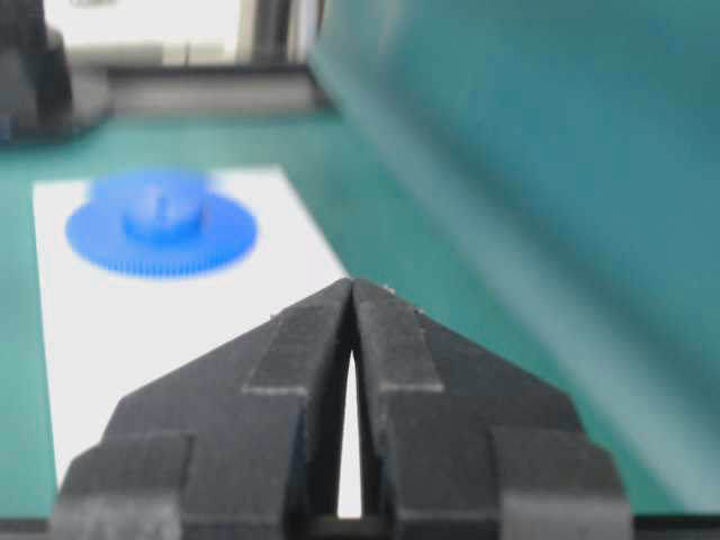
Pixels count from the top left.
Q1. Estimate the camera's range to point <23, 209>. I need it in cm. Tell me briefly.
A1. It's about 60.0 cm away.

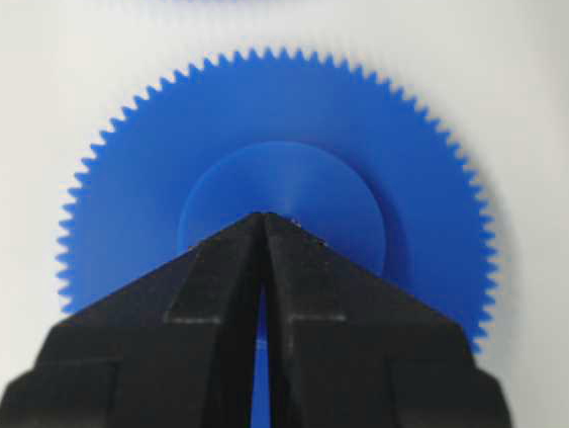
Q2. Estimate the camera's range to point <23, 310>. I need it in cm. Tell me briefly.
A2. It's about 18.4 cm away.

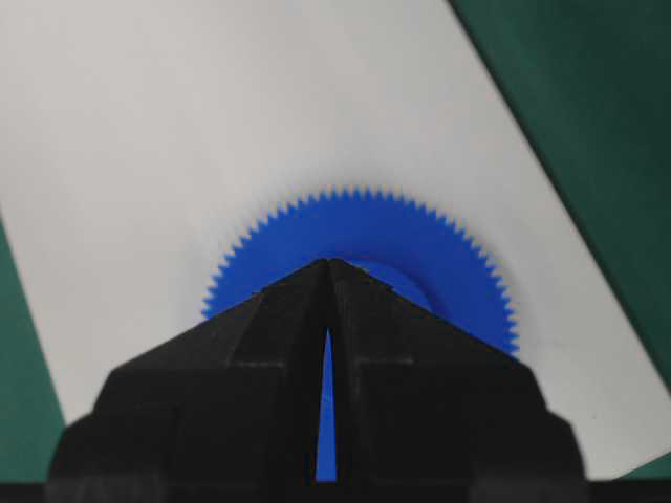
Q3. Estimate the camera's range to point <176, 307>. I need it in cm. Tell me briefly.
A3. It's about 28.7 cm away.

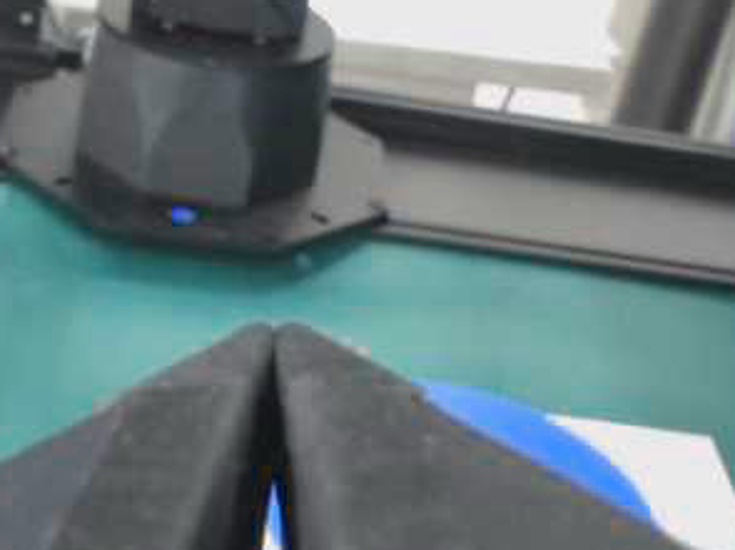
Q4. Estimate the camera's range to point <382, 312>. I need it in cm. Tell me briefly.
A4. It's about 69.2 cm away.

